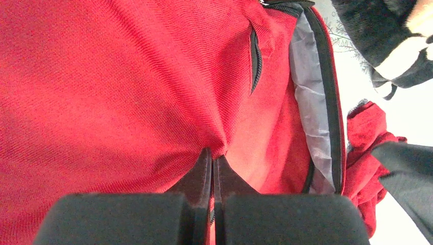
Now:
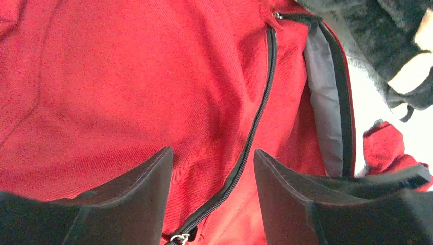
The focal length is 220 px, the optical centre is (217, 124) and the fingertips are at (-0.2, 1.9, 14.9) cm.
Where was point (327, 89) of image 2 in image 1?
[312, 82]
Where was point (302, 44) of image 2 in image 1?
[289, 39]
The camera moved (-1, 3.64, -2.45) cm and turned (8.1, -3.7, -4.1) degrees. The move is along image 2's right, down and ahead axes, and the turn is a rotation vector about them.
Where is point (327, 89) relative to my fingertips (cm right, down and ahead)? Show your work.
In image 1: (312, 82)
Lens distortion: small
Without the rotation = (312, 82) rotated by (-8.1, 3.7, 4.1) degrees = (330, 120)
Shift in y = 120 − 89 = 31 px
Pixels from centre = 120 − 124 = -4 px
Depth = (focal length × move down − pixels from centre × move ahead) / shift = (220 × 3.64 − (-4) × (-2.45)) / 31 = (800.8 − 9.8) / 31 = 791 / 31 = 25.5 cm
Right of the camera ≈ 12.8 cm
Down from the camera ≈ -4.2 cm
From the fingertips = (right, down, depth) − fingertips = (12.8, -4.2, 25.5) − (-0.2, 1.9, 14.9) = (13.0, -6.1, 10.6) cm
If I closed now, would that point be between the fingertips? no
